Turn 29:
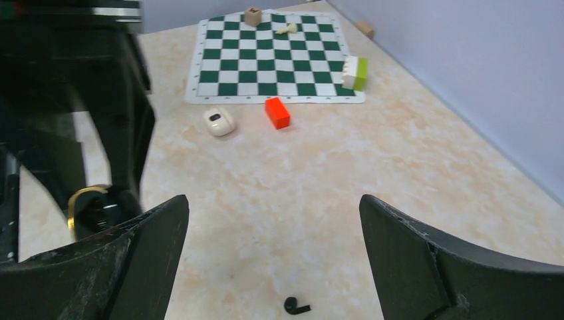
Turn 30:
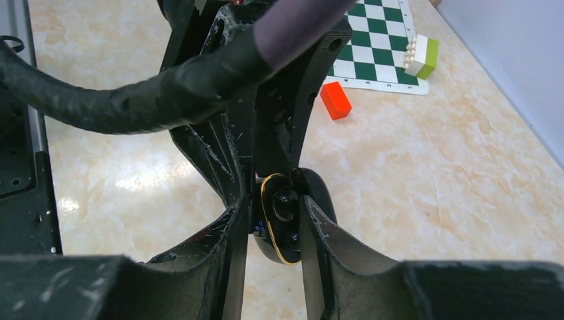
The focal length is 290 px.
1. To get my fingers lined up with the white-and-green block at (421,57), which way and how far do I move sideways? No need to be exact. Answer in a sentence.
That's 0.23 m right.
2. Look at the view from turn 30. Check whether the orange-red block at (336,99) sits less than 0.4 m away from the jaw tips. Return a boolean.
True
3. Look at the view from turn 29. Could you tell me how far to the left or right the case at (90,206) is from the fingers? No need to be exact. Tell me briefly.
Close to 0.10 m left.
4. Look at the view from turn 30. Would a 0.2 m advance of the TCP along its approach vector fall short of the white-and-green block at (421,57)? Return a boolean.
True
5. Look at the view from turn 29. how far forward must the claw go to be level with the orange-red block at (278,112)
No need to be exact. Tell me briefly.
0.29 m along the approach axis.
